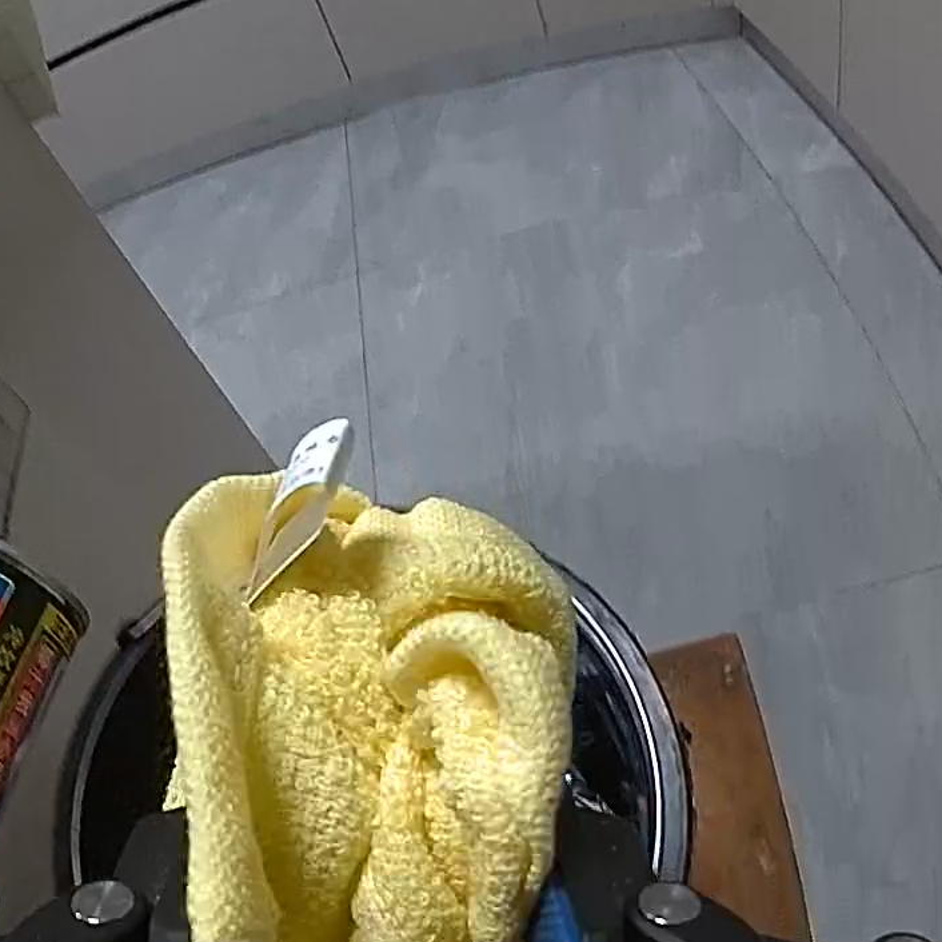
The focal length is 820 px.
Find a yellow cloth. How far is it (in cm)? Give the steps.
Location: (371, 765)
Edges: (176, 740), (572, 755)
Span in the image = sqrt((572 - 176)^2 + (755 - 740)^2) = 396 px
Real span: about 4.5 cm
Distance from the camera = focal length * real span / span in the image = 820 * 4.5 / 396 = 9.3 cm
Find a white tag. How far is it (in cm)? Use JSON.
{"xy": [311, 485], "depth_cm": 10.5}
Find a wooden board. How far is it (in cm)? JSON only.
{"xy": [731, 791], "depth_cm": 43.8}
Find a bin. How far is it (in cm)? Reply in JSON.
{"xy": [645, 685], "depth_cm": 25.6}
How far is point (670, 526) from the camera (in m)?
1.00
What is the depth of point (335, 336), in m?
1.35
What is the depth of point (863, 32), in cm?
93.4
